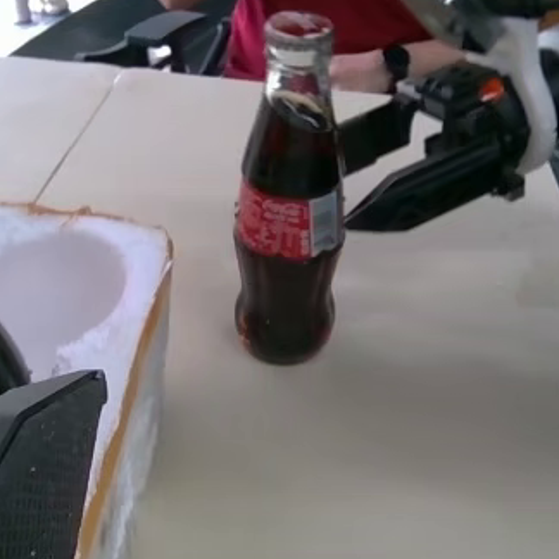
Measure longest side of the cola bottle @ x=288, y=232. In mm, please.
Approximately 173 millimetres
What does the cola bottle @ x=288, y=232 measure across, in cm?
Approximately 4.8 centimetres
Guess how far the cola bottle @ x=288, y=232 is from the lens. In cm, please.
Approximately 32.0 centimetres
